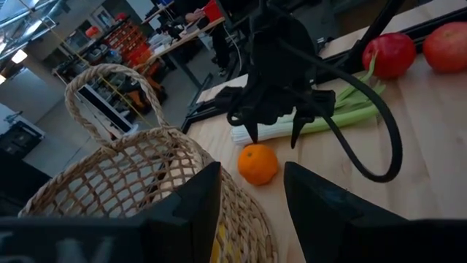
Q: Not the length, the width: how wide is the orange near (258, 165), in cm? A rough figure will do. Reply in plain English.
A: The orange near (258, 165) measures 7 cm across.
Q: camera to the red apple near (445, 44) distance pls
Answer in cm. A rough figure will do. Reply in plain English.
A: Measured from the camera, the red apple near (445, 44) is 37 cm away.
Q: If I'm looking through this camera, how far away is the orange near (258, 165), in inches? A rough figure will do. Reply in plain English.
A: From the viewpoint of this photo, the orange near (258, 165) is 17 in away.
